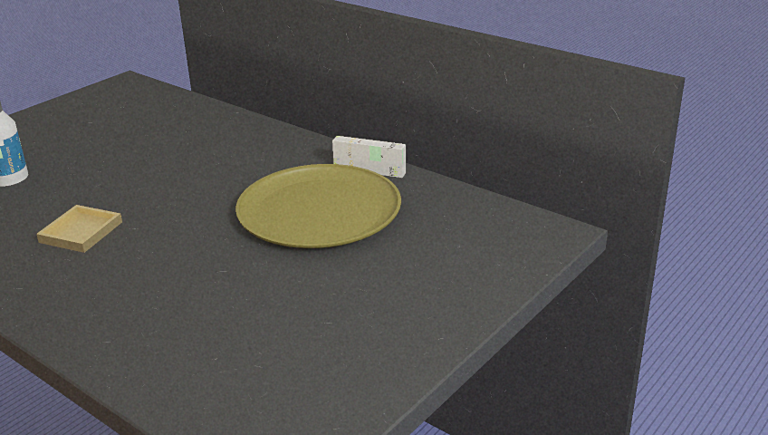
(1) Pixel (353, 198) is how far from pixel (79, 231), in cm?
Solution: 33.5
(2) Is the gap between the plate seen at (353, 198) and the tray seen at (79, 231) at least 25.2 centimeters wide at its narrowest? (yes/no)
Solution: no
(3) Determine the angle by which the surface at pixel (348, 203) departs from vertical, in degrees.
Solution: 90
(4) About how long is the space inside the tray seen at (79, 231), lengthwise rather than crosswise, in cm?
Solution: 6.5
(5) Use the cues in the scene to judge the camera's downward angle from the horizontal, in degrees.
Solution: 30
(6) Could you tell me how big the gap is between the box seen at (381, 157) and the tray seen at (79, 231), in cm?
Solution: 28.5
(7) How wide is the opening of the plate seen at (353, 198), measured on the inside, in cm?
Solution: 19.5
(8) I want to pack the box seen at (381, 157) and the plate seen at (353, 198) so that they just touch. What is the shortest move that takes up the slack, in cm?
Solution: 1.2
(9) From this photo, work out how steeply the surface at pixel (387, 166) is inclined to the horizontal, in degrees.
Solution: 90
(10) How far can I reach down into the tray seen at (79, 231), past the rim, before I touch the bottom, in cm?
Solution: 0.8
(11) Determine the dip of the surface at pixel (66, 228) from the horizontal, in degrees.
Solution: 1
